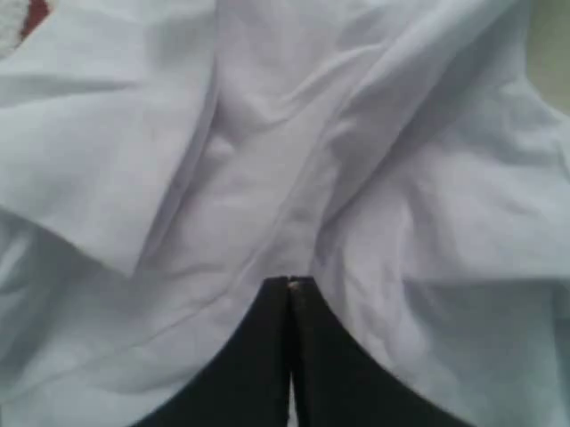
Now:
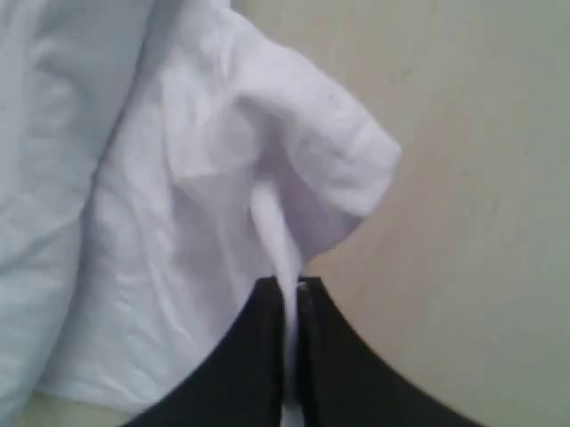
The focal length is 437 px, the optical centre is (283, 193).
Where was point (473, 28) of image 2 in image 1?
out of view
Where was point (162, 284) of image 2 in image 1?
hidden
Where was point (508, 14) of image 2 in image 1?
out of view
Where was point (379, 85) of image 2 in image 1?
out of view
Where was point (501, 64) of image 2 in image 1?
out of view
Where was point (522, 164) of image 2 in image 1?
out of view
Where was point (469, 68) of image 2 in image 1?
out of view
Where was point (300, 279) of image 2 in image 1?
on the gripper
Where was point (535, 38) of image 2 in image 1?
out of view
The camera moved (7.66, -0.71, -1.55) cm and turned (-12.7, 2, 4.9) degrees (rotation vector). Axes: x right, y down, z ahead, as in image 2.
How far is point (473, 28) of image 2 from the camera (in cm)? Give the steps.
In image 1: out of view, so can't triangulate
Estimated depth: about 12.8 cm
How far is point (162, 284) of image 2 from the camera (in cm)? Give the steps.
In image 1: hidden, so can't triangulate
Estimated depth: about 15.8 cm
